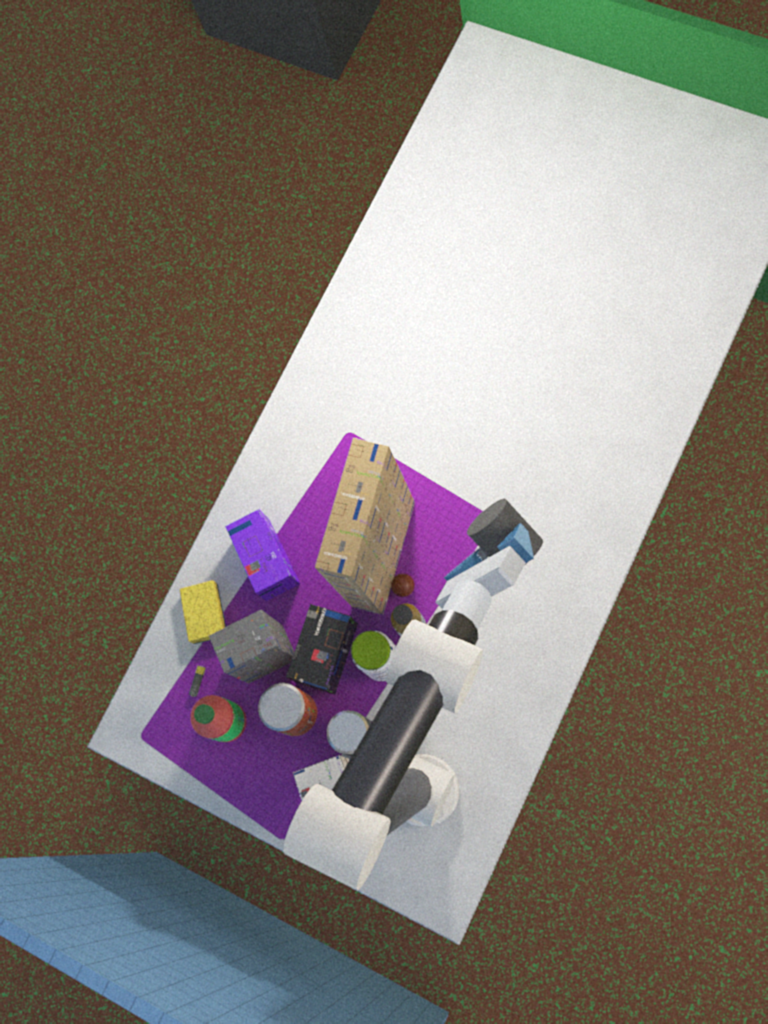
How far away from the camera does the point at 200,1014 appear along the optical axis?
161.6 centimetres

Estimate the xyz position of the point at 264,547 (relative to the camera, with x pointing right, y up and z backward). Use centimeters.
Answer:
(-19.8, -5.9, -199.5)

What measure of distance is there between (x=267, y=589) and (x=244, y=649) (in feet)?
0.48

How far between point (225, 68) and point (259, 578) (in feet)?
5.68

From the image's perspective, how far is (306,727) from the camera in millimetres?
1943

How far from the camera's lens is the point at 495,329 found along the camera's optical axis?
2114mm

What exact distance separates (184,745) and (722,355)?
1.12 m

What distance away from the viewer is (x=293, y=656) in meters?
1.94

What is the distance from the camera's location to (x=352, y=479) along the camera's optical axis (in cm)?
175.2

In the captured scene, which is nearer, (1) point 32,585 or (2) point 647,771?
(2) point 647,771

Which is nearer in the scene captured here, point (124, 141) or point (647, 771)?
point (647, 771)

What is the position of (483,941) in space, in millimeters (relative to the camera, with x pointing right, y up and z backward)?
(206, -891, -2500)

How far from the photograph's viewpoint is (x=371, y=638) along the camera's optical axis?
6.131 ft

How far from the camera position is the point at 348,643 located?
1982 mm

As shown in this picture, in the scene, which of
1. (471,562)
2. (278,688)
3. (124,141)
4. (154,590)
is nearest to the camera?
(471,562)

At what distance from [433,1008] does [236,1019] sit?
2.859ft

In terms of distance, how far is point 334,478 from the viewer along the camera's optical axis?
2.09 metres

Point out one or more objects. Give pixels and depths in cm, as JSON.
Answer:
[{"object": "box", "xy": [252, 647], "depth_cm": 187.2}, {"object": "jar", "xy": [373, 654], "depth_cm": 186.2}]
